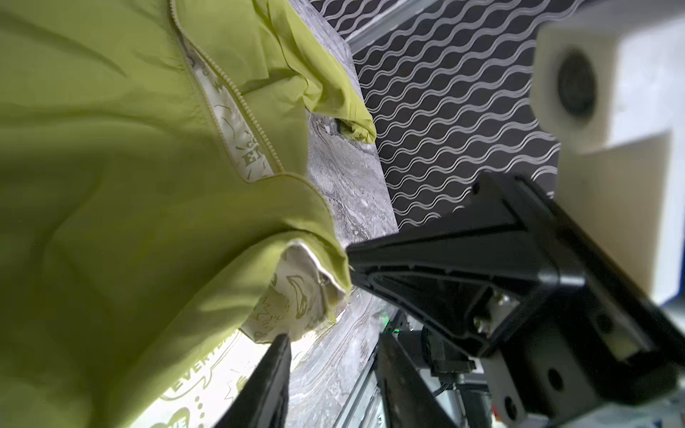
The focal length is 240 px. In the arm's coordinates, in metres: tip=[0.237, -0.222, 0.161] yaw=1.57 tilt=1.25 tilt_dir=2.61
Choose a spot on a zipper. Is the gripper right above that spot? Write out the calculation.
Zipper: pixel (222, 75)
Going straight down, the gripper lands at: (172, 341)
Error right in the image ≈ -0.026 m (as if seen from straight overhead; perspective puts the point's pixel right of the landing spot)
Error up in the image ≈ 0.205 m
Image right, in the arm's axes = (cos(yaw), sin(yaw)) = (cos(1.57), sin(1.57)) = (0.001, 1.000)
Image up, in the arm's axes = (-sin(yaw), cos(yaw)) = (-1.000, 0.001)
Move = error right × image right + error up × image up = -0.026 × (0.001, 1.000) + 0.205 × (-1.000, 0.001) = (-0.205, -0.026) m
Target = tip + move = (0.237, -0.222) + (-0.205, -0.026) = (0.032, -0.248) m
Distance to move = √((-0.205)² + (-0.026)²) = 0.207 m
Lined up (within 0.02 m)? 0.207 ≥ 0.02, so no
